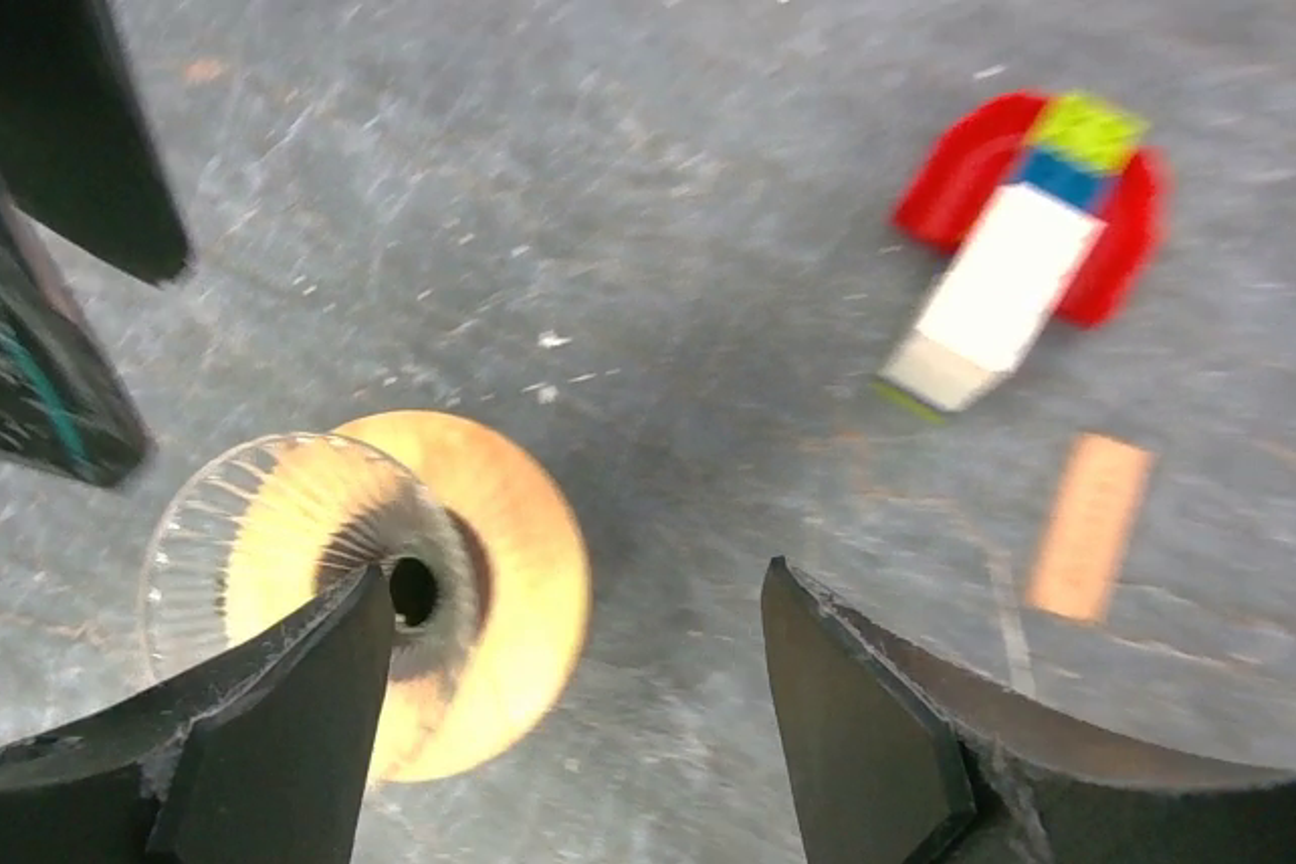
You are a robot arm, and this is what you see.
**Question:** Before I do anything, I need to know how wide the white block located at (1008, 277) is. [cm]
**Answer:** 4 centimetres

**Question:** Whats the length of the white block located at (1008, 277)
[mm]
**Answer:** 84 millimetres

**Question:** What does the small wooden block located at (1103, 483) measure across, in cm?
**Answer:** 3 centimetres

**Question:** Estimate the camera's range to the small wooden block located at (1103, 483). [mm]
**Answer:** 347 millimetres

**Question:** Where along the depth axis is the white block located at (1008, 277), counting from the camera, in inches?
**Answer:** 12 inches

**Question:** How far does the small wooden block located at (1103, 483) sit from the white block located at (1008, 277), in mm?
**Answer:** 105 millimetres

